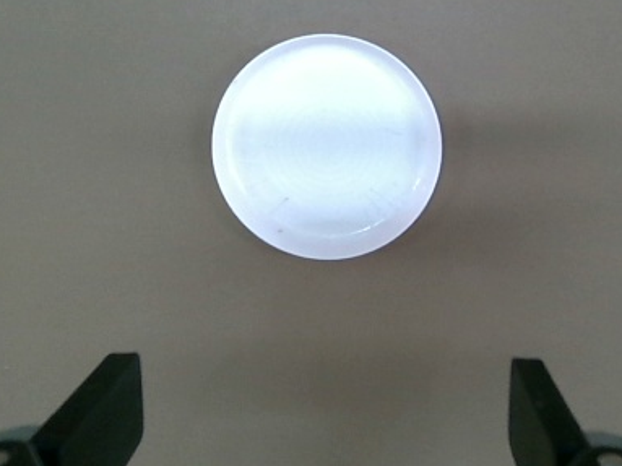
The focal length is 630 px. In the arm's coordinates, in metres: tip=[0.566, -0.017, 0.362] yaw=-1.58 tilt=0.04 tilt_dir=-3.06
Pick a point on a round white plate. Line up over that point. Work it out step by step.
Round white plate: pixel (328, 146)
Spot straight below the gripper: (353, 150)
Offset right in the picture ≈ -0.020 m
Offset up in the picture ≈ 0.003 m
Picture right, in the arm's axes = (cos(yaw), sin(yaw)) = (cos(-1.58), sin(-1.58)) = (-0.009, -1.000)
Picture up, in the arm's axes = (-sin(yaw), cos(yaw)) = (1.000, -0.009)
Move = offset right * picture right + offset up * picture up = -0.020 * (-0.009, -1.000) + 0.003 * (1.000, -0.009) = (0.003, 0.020) m
Goal = tip + move = (0.566, -0.017) + (0.003, 0.020) = (0.569, 0.003) m
Length of the move = sqrt(0.003^2 + 0.020^2) = 0.02022 m
Lined up already (within 0.02 m)? 0.02022 >= 0.02, so no
